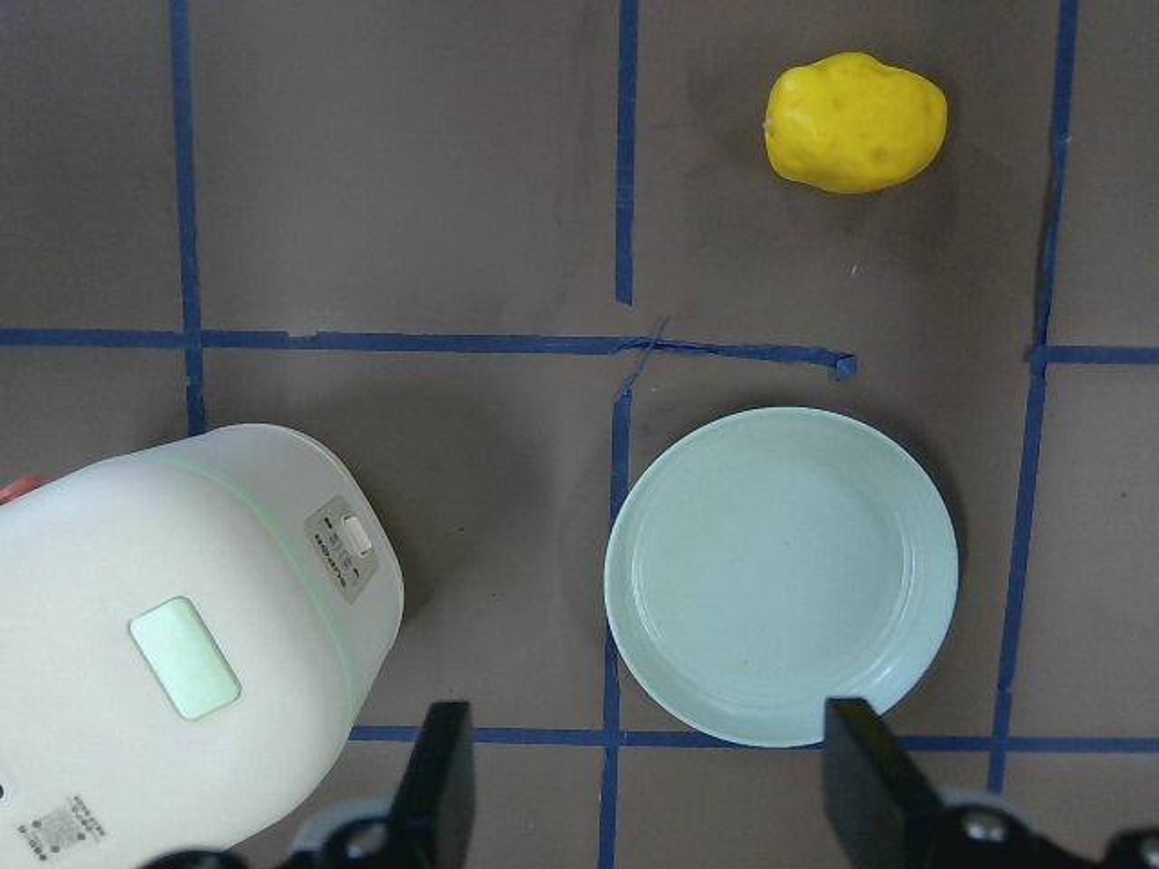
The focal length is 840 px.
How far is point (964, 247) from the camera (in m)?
0.471
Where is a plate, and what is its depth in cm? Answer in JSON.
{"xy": [783, 562], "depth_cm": 49.1}
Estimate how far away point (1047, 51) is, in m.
0.454
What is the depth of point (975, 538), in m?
0.497
